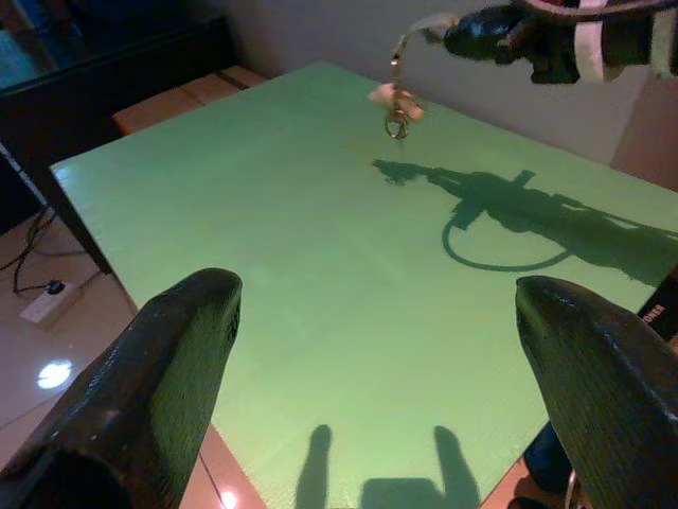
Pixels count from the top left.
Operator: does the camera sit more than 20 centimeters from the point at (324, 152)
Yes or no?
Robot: yes
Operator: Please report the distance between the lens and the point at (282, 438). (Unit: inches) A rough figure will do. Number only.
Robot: 11
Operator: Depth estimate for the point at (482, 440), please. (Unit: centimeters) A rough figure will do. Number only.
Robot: 28
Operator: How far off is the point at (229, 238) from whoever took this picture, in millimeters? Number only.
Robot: 433
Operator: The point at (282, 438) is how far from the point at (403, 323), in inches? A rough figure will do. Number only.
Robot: 5
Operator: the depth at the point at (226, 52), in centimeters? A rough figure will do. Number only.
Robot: 97
